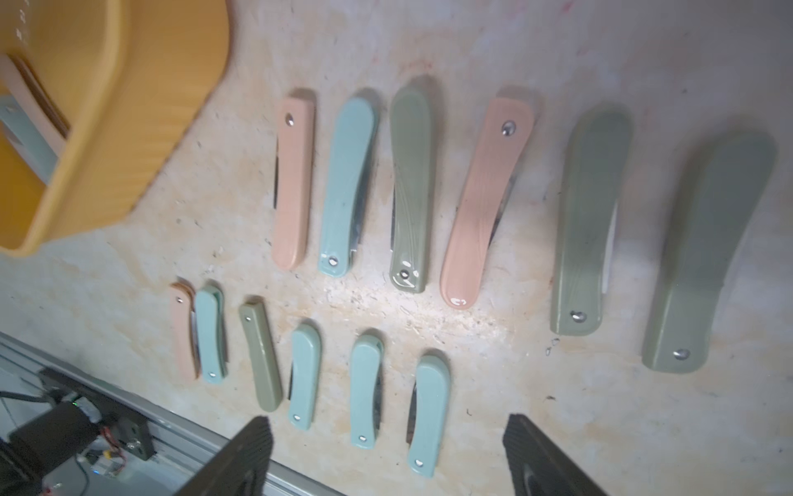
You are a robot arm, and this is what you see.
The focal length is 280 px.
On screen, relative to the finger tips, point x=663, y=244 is higher.
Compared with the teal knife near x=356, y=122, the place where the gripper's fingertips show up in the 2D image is lower.
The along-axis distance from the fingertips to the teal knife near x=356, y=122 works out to 3.8 inches.
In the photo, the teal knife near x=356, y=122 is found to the left of the gripper.
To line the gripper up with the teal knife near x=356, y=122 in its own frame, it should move 0.8 inches left and 3.3 inches up.
